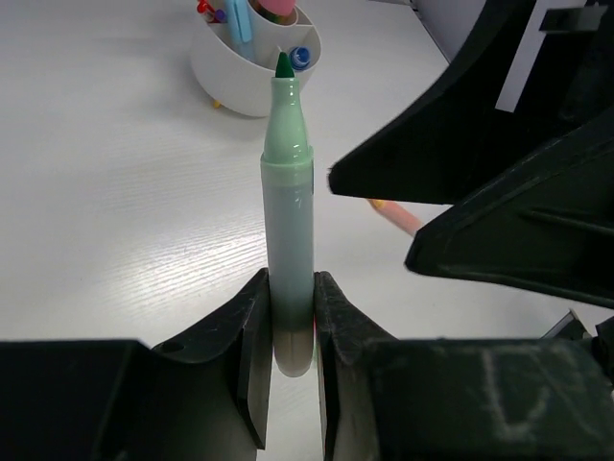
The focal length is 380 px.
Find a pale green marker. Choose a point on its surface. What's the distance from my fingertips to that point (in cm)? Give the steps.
Where the fingertips would meet: at (295, 276), depth ≈ 14.9 cm
Pale green marker: at (286, 162), depth ≈ 9.6 cm
Ahead = object depth − fingertip depth = 9.6 − 14.9 = -5.3 cm
Right of the fingertips ≈ 0.0 cm
Down from the fingertips ≈ -3.5 cm
Distance = √(ahead² + right² + down²) = √((-5.3)² + 0.0² + (-3.5)²) = 6.4 cm
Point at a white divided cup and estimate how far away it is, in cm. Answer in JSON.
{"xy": [237, 82], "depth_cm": 42.0}
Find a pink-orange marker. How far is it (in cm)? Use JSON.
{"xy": [390, 210], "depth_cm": 51.5}
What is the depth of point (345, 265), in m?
0.45
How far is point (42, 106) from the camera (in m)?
0.37
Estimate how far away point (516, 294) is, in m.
0.57
